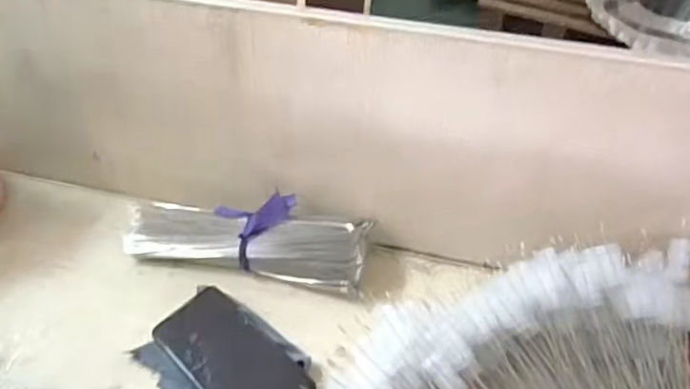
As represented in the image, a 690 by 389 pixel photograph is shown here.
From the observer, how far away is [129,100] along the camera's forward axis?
25.37 inches

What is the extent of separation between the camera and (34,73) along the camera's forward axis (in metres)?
0.633

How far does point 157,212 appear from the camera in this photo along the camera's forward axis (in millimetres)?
620

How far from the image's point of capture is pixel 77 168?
69.8 cm

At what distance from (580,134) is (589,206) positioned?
0.082m

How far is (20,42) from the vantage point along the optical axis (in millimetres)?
609

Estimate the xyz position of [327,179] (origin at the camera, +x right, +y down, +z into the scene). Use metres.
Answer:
(-0.020, -0.017, 0.639)

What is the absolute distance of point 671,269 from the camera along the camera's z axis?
21.46 inches

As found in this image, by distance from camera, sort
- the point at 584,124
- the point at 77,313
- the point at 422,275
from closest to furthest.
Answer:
the point at 584,124
the point at 77,313
the point at 422,275

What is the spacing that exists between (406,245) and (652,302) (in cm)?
25.6

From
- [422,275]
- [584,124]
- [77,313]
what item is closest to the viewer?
[584,124]

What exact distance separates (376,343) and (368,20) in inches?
11.28

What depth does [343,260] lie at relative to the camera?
1.979ft

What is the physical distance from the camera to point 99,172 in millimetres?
702

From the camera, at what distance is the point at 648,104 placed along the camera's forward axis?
49.4cm

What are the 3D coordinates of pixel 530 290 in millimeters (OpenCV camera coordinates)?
(180, 93, 551)

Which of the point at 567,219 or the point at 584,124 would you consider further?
the point at 567,219

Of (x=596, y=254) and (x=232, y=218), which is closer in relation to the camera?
(x=596, y=254)

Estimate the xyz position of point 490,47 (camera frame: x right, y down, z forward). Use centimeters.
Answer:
(12.8, -13.0, 50.1)

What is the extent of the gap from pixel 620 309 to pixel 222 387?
38.0 centimetres

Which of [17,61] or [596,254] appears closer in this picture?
[596,254]

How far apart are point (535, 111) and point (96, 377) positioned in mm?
477

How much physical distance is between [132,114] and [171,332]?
0.846 feet
